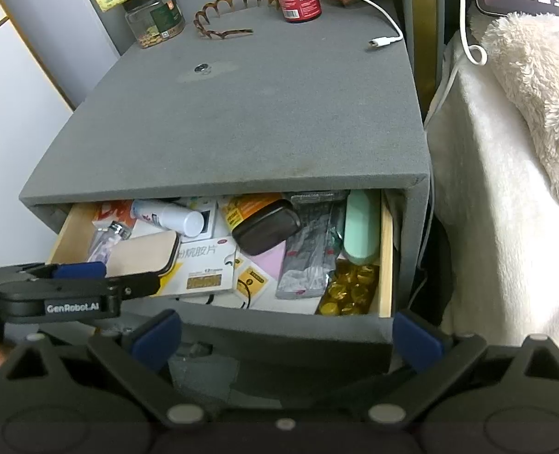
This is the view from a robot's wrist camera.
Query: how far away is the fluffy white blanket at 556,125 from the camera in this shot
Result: 17.5 centimeters
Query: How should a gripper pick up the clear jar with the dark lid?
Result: Hold it gently but firmly around its sides and keep it upright so the contents don't spill.
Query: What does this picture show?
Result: A robot gripper is in front of a grey bedside cabinet with an open drawer full of small items, and a few things sit on top of the cabinet.
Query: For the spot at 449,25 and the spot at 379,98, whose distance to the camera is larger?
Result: the spot at 449,25
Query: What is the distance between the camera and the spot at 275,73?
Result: 34.3 centimeters
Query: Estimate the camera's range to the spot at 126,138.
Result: 35.7 centimeters
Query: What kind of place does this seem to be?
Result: It looks like a bedroom or living space, with a grey cabinet next to a bed or sofa with a pale cover.
